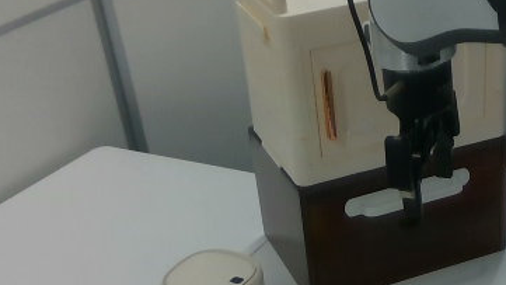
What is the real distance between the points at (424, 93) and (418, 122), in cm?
3.7
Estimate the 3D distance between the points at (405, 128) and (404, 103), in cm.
3.0
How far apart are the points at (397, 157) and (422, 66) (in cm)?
10.0
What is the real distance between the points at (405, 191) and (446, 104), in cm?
10.6
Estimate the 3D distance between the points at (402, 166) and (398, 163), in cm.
0.6
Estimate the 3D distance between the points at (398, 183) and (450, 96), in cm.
10.9
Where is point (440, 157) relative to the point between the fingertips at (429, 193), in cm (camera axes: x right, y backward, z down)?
1.5, -1.9, -4.4
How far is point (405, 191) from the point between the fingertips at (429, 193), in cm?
6.5
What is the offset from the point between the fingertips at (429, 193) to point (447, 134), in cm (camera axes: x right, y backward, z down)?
1.9, 2.3, -6.7
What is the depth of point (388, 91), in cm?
92.5
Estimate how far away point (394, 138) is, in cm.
91.5
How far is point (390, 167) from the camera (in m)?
0.929
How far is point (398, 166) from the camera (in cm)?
92.3
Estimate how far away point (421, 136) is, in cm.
94.0
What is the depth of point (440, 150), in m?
1.026
